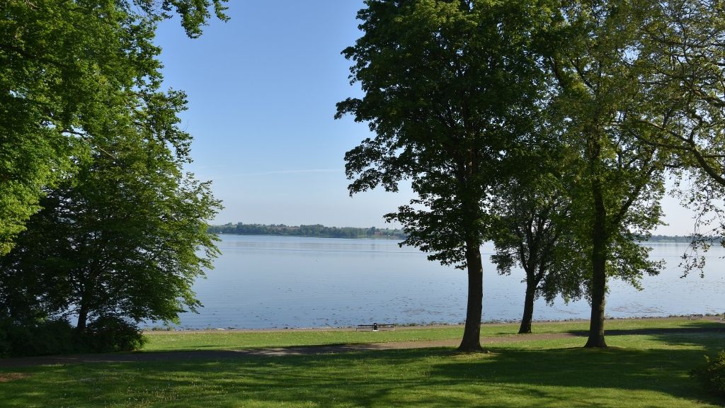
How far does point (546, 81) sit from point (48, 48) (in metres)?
15.9

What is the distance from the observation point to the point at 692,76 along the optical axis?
1358 cm

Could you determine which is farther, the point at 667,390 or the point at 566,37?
the point at 566,37

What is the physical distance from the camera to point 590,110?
51.9ft

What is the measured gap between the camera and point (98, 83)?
43.8 feet

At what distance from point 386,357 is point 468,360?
282 cm

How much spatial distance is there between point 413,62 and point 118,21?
9035 millimetres

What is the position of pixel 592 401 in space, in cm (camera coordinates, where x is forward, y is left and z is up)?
(1098, -480, -410)

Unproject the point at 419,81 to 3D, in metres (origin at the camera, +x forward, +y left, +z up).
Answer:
(17.16, -1.85, 4.00)

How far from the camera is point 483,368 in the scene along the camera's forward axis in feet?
51.7

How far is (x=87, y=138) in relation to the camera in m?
16.9

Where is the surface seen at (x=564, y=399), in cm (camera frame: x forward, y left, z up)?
(1117, -428, -413)

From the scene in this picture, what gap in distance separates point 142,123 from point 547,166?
13.8m

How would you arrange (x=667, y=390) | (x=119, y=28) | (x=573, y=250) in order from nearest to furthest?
(x=667, y=390)
(x=119, y=28)
(x=573, y=250)

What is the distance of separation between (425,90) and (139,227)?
1399 centimetres

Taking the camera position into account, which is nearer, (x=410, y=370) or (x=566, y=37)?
(x=410, y=370)

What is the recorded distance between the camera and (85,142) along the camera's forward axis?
52.5 feet

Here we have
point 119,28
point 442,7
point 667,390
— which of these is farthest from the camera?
point 442,7

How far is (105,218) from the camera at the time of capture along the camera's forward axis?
23.1 meters

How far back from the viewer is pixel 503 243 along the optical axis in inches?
1148

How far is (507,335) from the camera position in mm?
28656

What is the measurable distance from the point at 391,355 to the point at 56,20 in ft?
47.5

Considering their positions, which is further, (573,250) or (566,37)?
(573,250)
